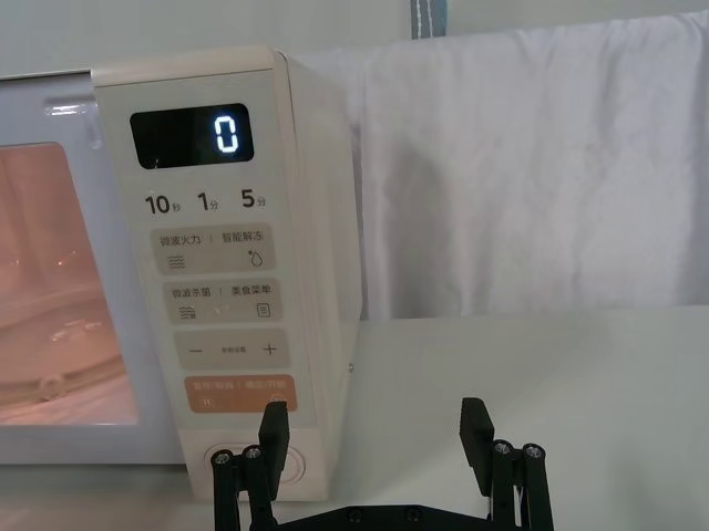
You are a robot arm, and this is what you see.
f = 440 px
Can you tell me whether point (185, 70) or point (635, 422) is closer to the camera? Answer: point (185, 70)
How much farther off is point (505, 268) than point (285, 175), in inches? Digits only. Answer: 14.4
Relative to the button located at (294, 466), how far back does point (58, 247) sit, in inches? Digits only. Answer: 10.7
Less than 6 inches between the lens and point (94, 190)? Answer: No
How far does point (92, 116) lie from the point of view of this shot, in inches? Digits only. Answer: 7.4
